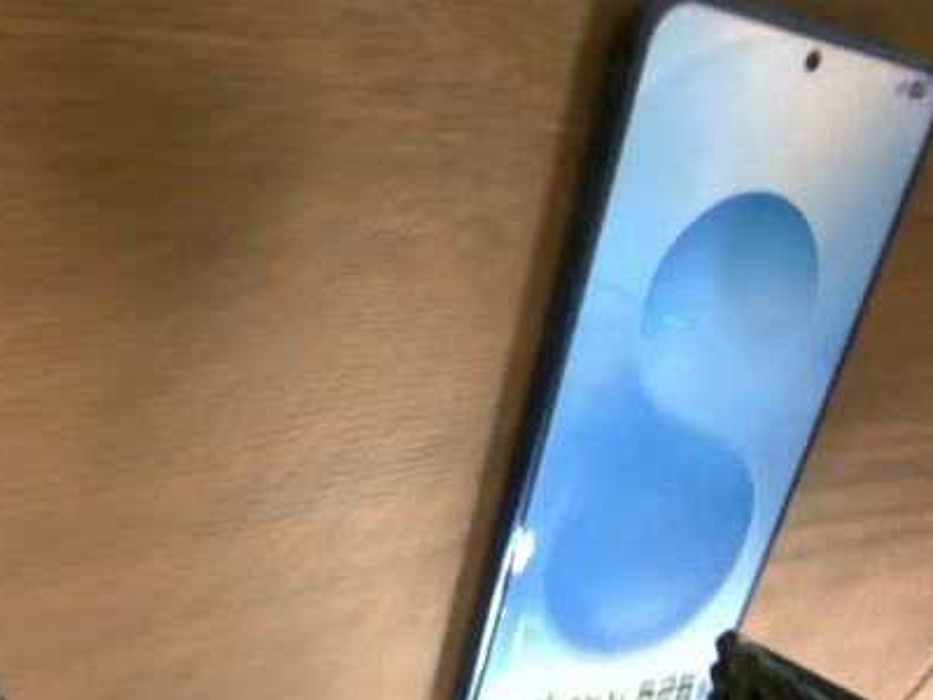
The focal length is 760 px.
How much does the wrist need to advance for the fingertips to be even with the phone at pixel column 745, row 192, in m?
0.069 m in the pointing direction.
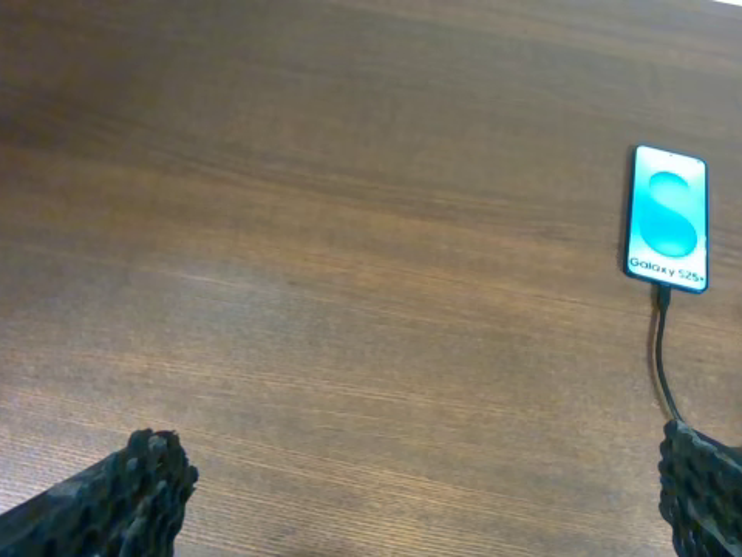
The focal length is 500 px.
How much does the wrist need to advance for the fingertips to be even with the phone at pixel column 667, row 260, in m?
0.348 m in the pointing direction.
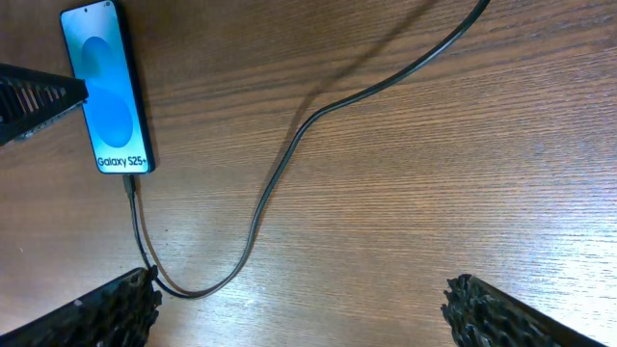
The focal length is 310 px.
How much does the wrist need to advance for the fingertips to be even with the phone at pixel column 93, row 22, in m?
0.246 m in the pointing direction.
